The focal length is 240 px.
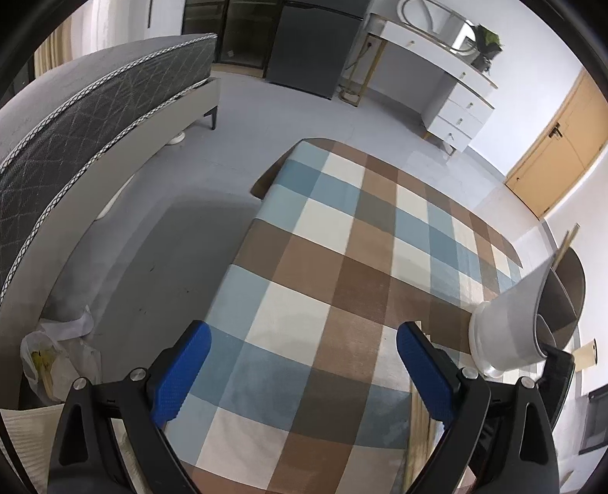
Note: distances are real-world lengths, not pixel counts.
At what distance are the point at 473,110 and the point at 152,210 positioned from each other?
188.0 cm

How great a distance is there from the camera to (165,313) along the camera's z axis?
1.613ft

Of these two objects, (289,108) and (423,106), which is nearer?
(289,108)

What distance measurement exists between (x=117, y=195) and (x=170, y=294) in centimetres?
43.0

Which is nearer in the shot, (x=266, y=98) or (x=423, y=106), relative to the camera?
(x=266, y=98)

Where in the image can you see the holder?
(508, 321)

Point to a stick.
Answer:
[565, 244]

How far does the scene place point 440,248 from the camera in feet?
1.058

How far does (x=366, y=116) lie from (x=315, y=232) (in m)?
1.453

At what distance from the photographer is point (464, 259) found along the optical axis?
0.328 metres

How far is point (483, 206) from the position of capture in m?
1.244

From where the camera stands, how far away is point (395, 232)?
0.310m

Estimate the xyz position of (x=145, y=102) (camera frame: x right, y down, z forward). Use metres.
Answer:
(-0.435, -0.408, 0.456)

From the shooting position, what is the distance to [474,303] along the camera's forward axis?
0.284 m

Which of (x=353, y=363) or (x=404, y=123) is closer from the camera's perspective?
(x=353, y=363)

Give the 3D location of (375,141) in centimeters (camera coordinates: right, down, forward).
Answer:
(39.8, -58.9, 119.3)

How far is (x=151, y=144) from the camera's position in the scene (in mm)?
549

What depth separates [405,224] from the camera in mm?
326

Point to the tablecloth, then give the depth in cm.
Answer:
(342, 229), 28.7 cm

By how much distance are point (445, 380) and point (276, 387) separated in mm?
152
